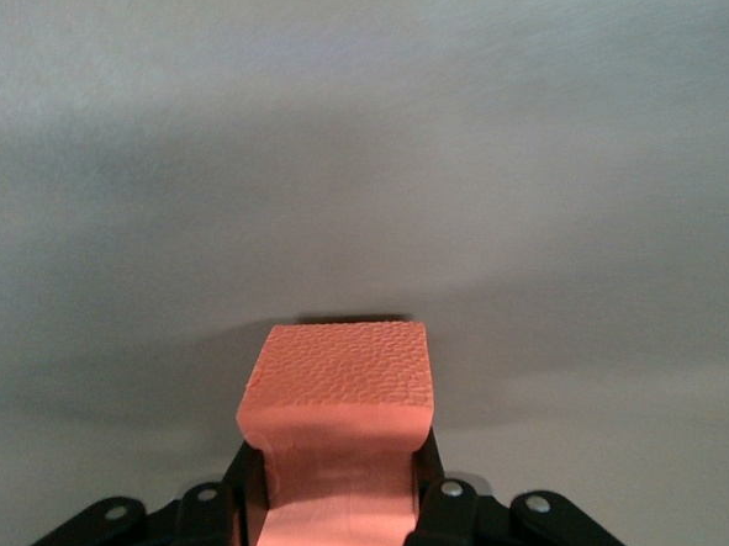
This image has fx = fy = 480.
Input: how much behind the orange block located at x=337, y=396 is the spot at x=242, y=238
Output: 51 mm
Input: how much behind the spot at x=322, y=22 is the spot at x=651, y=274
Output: 27 mm
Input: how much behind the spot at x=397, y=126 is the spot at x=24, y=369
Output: 42 mm
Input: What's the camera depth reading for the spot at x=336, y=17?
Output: 157 mm
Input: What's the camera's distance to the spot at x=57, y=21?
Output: 161 mm
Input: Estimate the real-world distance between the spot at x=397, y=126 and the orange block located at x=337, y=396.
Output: 95 mm
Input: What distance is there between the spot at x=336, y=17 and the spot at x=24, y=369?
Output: 197 mm
